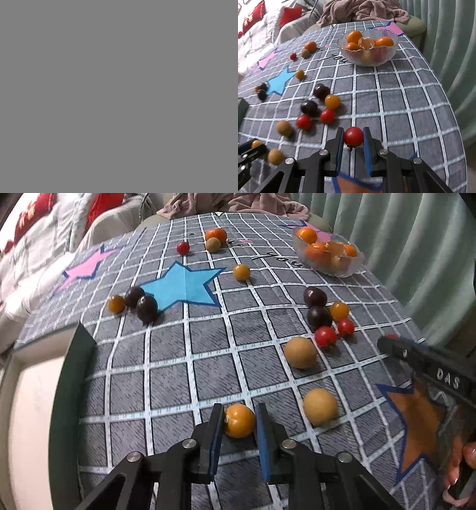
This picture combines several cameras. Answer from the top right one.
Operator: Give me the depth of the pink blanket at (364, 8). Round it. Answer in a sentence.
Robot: From the viewpoint of this photo, the pink blanket at (364, 8) is 0.67 m away.
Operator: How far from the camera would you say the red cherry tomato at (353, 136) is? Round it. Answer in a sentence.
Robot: The depth of the red cherry tomato at (353, 136) is 0.10 m.
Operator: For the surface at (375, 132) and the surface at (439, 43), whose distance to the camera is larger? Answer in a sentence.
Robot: In terms of distance to the camera, between the surface at (375, 132) and the surface at (439, 43) the larger belongs to the surface at (439, 43).
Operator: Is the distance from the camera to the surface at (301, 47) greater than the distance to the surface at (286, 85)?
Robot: Yes
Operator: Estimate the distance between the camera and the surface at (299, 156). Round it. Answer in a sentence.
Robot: The distance from the camera to the surface at (299, 156) is 0.12 m.
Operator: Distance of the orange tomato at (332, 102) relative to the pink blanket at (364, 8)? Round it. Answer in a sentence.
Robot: A straight line from the pink blanket at (364, 8) to the orange tomato at (332, 102) would be 0.85 m long.
